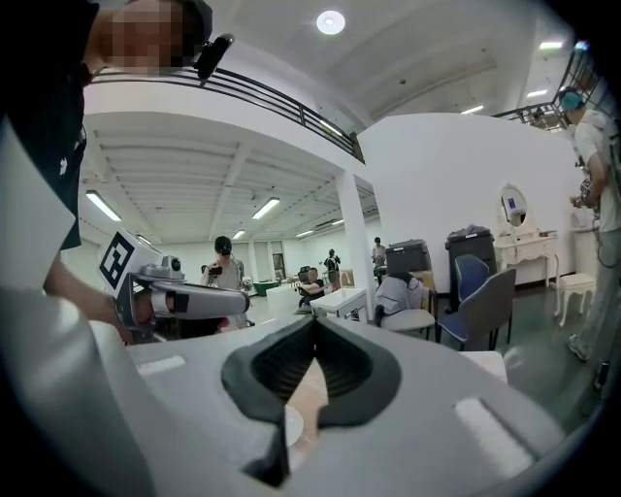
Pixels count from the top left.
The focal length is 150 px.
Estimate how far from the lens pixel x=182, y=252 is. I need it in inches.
166.6 in.

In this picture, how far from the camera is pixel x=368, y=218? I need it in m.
5.292 m.

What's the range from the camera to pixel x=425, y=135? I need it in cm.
184.7 cm.

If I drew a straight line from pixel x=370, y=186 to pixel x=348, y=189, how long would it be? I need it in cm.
100.1 cm.

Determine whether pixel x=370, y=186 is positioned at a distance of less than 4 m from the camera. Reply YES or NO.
YES.

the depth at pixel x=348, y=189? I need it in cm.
215.9 cm.

